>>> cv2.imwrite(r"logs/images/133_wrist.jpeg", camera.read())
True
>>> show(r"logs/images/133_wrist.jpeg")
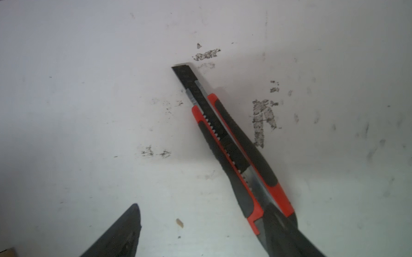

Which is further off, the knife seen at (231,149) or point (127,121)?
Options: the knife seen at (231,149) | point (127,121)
point (127,121)

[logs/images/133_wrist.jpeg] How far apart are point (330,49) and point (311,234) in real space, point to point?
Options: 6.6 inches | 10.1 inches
6.6 inches

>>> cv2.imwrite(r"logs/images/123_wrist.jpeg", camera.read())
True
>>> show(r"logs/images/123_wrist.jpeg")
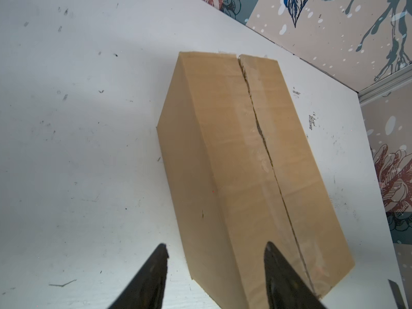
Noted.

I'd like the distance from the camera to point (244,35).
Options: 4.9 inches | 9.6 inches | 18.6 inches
18.6 inches

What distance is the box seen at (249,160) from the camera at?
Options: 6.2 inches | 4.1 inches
6.2 inches

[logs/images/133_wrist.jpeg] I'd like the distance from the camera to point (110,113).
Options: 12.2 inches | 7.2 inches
7.2 inches

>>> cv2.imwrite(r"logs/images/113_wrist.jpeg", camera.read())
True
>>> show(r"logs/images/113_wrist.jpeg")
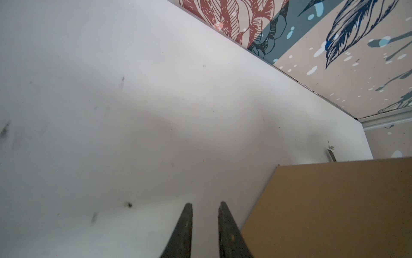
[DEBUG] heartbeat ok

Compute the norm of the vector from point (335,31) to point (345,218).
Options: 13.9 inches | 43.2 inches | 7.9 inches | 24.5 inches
13.9 inches

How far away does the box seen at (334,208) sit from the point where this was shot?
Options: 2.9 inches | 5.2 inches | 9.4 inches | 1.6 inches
5.2 inches

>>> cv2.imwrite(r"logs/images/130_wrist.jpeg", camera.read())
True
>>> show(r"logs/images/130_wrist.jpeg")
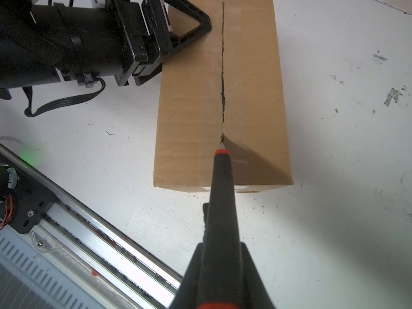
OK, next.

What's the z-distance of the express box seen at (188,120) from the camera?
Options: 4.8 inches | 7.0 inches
7.0 inches

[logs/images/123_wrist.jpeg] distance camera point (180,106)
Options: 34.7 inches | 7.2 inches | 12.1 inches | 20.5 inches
7.2 inches

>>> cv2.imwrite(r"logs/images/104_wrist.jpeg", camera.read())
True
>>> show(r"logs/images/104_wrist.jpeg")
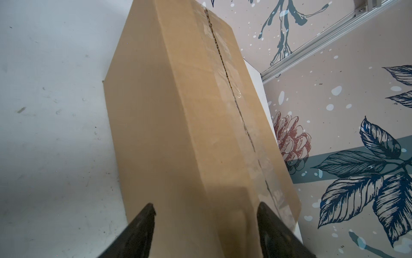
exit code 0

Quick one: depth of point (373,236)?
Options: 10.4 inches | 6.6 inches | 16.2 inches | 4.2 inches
16.2 inches

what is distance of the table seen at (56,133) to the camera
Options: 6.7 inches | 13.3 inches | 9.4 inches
6.7 inches

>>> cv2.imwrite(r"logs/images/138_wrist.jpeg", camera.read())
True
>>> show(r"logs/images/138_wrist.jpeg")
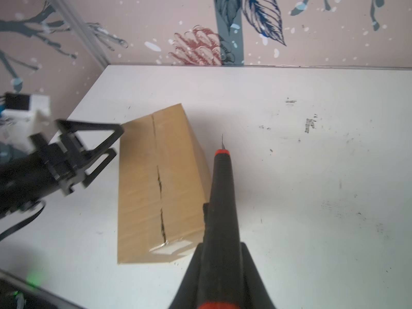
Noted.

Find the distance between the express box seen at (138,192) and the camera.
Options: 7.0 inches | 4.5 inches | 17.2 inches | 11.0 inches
11.0 inches

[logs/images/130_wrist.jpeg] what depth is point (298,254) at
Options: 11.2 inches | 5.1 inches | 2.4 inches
11.2 inches

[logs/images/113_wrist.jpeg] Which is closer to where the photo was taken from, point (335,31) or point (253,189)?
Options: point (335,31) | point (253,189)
point (253,189)

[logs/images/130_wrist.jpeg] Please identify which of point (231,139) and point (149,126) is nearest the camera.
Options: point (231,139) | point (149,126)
point (231,139)

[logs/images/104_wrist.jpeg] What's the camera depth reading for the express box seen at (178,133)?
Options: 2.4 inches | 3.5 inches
3.5 inches

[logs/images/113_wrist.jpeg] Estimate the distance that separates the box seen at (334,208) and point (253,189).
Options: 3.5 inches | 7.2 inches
3.5 inches

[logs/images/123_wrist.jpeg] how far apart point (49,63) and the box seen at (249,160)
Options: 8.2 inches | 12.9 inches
12.9 inches

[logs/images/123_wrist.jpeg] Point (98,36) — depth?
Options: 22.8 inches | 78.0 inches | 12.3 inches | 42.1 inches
12.3 inches

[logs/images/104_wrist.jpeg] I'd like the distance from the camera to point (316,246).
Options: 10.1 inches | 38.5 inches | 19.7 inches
19.7 inches

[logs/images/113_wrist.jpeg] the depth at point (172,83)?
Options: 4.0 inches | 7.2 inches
7.2 inches

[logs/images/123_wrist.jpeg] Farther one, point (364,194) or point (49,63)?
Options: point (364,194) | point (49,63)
point (364,194)

